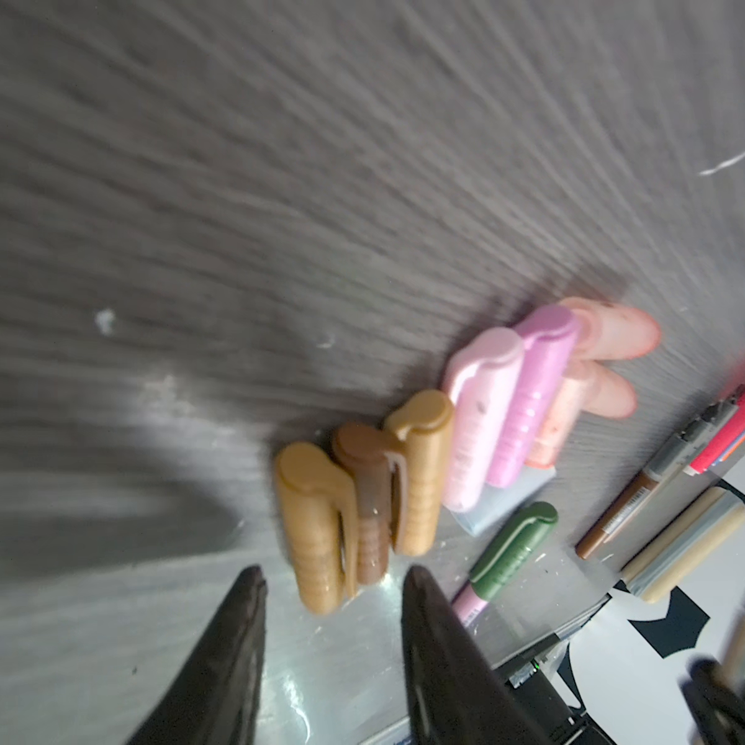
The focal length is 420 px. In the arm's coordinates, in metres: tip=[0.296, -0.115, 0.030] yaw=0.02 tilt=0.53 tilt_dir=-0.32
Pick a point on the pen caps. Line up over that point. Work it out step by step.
Pen caps: pixel (462, 438)
Where the gripper would land: (314, 570)
Error right in the image ≈ 0.044 m
Error up in the image ≈ 0.017 m
Image right, in the arm's axes = (cos(yaw), sin(yaw)) = (cos(0.02), sin(0.02)) = (1.000, 0.020)
Image up, in the arm's axes = (-sin(yaw), cos(yaw)) = (-0.020, 1.000)
Move = error right · image right + error up · image up = 0.044 · (1.000, 0.020) + 0.017 · (-0.020, 1.000) = (0.044, 0.018) m
New position = tip + move = (0.296, -0.115) + (0.044, 0.018) = (0.340, -0.097) m
Distance to move = √(0.044² + 0.018²) = 0.048 m
Lined up to begin with (within 0.02 m)? 0.048 ≥ 0.02, so no
